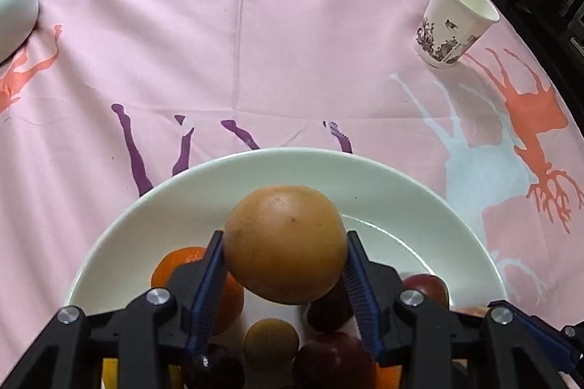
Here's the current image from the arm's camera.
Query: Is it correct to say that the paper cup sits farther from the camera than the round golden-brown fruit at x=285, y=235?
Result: yes
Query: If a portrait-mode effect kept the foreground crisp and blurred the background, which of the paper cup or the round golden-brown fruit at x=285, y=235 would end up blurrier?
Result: the paper cup
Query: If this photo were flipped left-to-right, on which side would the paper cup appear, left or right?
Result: left
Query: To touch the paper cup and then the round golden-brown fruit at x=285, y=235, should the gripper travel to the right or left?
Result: left
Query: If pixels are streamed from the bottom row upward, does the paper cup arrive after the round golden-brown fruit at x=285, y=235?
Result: yes
